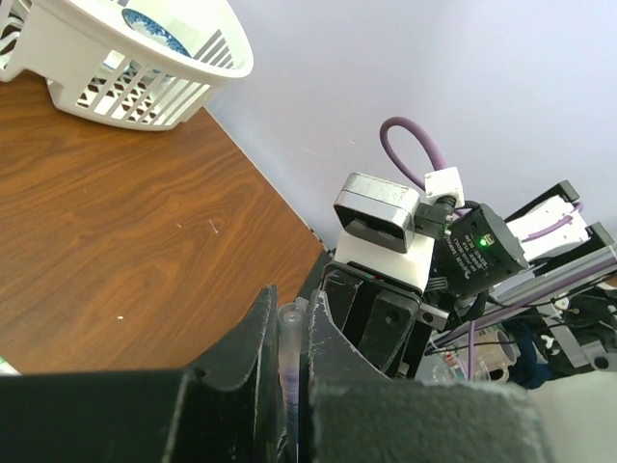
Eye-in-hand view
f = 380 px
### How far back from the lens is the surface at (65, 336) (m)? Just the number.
0.34

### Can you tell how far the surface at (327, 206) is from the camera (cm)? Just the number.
82

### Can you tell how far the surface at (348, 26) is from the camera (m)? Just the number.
0.66

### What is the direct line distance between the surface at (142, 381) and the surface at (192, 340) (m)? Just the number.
0.44

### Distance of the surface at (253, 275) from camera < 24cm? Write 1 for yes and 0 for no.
0

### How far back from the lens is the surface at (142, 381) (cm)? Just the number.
3

